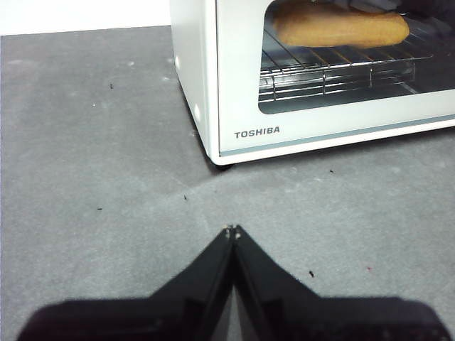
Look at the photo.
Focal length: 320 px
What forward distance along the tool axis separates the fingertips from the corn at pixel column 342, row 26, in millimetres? ~207 mm.
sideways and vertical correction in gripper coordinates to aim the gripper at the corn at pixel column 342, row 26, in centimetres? 9.5 cm right, 9.0 cm up.
